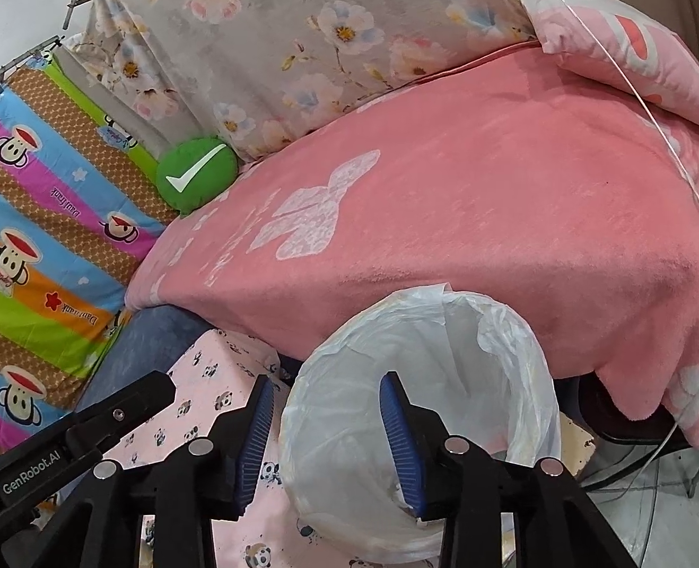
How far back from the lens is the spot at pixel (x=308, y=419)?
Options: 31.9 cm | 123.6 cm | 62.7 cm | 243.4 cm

31.9 cm

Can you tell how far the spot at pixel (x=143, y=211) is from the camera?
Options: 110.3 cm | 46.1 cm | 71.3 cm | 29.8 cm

110.3 cm

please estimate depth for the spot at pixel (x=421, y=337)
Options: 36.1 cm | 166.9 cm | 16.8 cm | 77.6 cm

36.1 cm

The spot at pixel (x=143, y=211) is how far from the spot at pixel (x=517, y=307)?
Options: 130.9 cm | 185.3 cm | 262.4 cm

130.9 cm

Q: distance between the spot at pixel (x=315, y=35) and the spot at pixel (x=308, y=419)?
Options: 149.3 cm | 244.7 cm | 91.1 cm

91.1 cm

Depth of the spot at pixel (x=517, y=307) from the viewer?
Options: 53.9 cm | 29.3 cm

29.3 cm

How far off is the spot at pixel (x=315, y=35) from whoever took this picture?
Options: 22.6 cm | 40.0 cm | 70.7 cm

70.7 cm

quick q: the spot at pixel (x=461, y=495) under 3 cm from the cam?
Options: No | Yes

No

